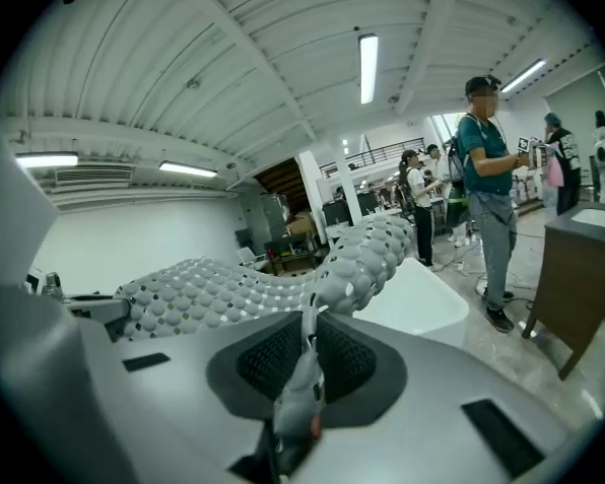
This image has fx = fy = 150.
Query: Can you see the tub? Yes or no?
Result: Yes
